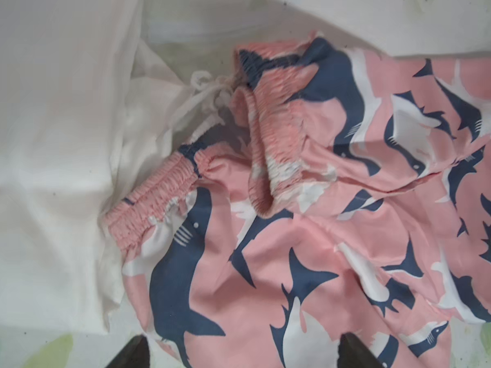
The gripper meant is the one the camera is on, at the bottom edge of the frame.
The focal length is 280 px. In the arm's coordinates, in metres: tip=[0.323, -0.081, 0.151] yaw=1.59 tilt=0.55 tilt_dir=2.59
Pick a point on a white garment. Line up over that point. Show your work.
White garment: at (6, 137)
Spot straight below the gripper: (197, 275)
Offset right in the picture ≈ -0.112 m
Offset up in the picture ≈ 0.084 m
Picture right, in the arm's axes = (cos(yaw), sin(yaw)) = (cos(1.59), sin(1.59)) = (-0.019, 1.000)
Picture up, in the arm's axes = (-sin(yaw), cos(yaw)) = (-1.000, -0.019)
Move = offset right · picture right + offset up · picture up = -0.112 · (-0.019, 1.000) + 0.084 · (-1.000, -0.019) = (-0.082, -0.114) m
Goal = tip + move = (0.323, -0.081) + (-0.082, -0.114) = (0.241, -0.195) m
Distance to move = √((-0.082)² + (-0.114)²) = 0.140 m
Lined up before moving (within 0.02 m)? 0.140 ≥ 0.02, so no
